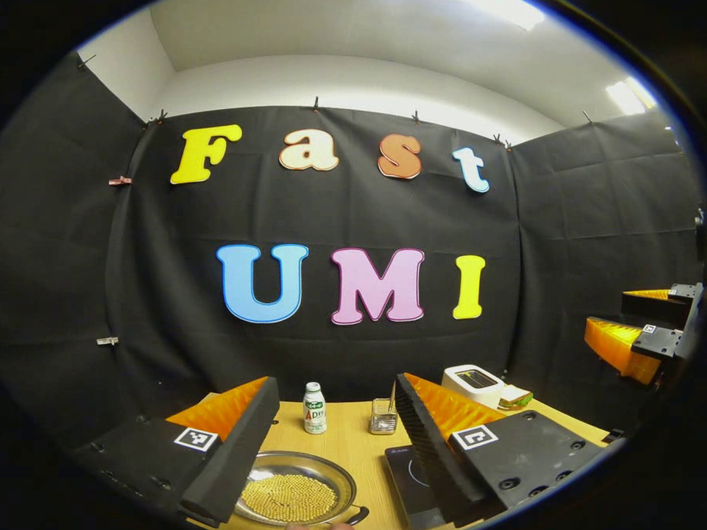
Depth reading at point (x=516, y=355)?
Approx. 92.1 cm.

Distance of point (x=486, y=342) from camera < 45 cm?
Nope.

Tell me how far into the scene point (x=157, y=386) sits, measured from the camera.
Approx. 66.9 cm.

